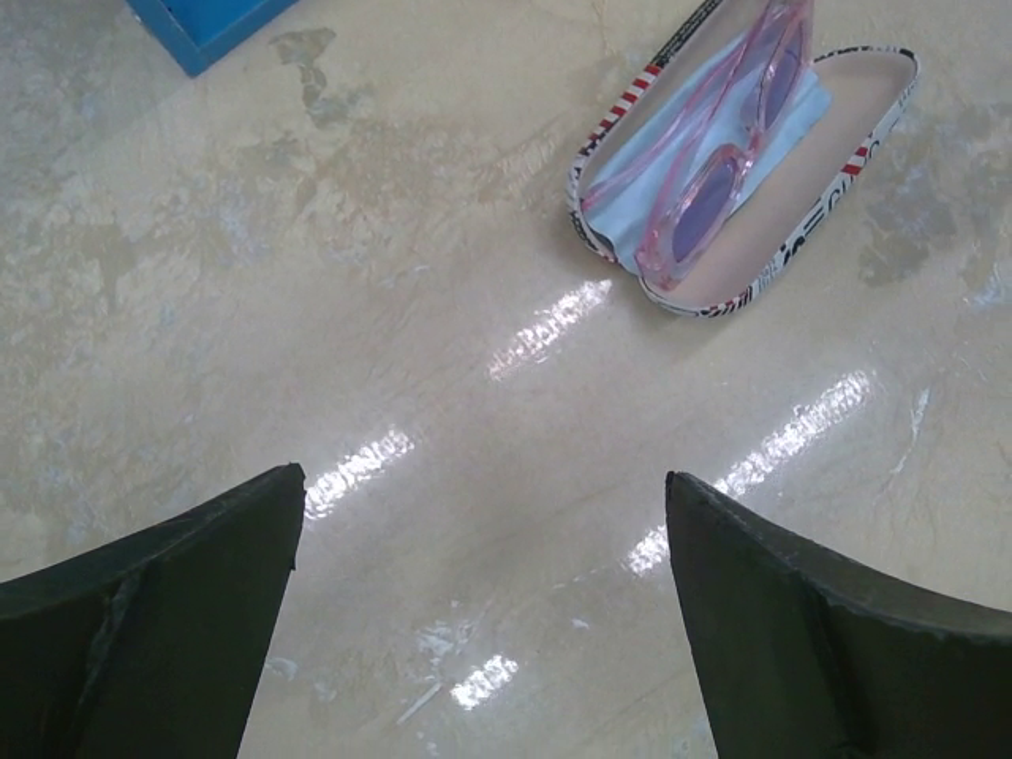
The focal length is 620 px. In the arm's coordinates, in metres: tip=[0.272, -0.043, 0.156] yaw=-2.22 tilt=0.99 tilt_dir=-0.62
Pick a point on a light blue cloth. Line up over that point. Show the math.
Light blue cloth: pixel (620, 214)
Where the gripper would land: (505, 480)
Gap right in the picture ~ 0.053 m
Gap up in the picture ~ 0.122 m
Picture right, in the arm's axes = (cos(yaw), sin(yaw)) = (cos(-2.22), sin(-2.22)) = (-0.605, -0.797)
Picture up, in the arm's axes = (-sin(yaw), cos(yaw)) = (0.797, -0.605)
Move = gap right * picture right + gap up * picture up = 0.053 * (-0.605, -0.797) + 0.122 * (0.797, -0.605) = (0.065, -0.116) m
Goal = tip + move = (0.272, -0.043) + (0.065, -0.116) = (0.337, -0.159) m
Length of the move = sqrt(0.065**2 + (-0.116)**2) = 0.133 m
Lined up to begin with (within 0.02 m)? 0.133 >= 0.02, so no
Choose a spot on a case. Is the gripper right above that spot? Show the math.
Case: pixel (870, 79)
Where the gripper would land: (505, 480)
Gap right in the picture ~ 0.177 m
Gap up in the picture ~ 0.192 m
Picture right, in the arm's axes = (cos(yaw), sin(yaw)) = (cos(-2.22), sin(-2.22)) = (-0.605, -0.797)
Picture up, in the arm's axes = (-sin(yaw), cos(yaw)) = (0.797, -0.605)
Move = gap right * picture right + gap up * picture up = 0.177 * (-0.605, -0.797) + 0.192 * (0.797, -0.605) = (0.046, -0.257) m
Goal = tip + move = (0.272, -0.043) + (0.046, -0.257) = (0.318, -0.300) m
Length of the move = sqrt(0.046**2 + (-0.257)**2) = 0.261 m
Lined up (within 0.02 m)? 0.261 >= 0.02, so no
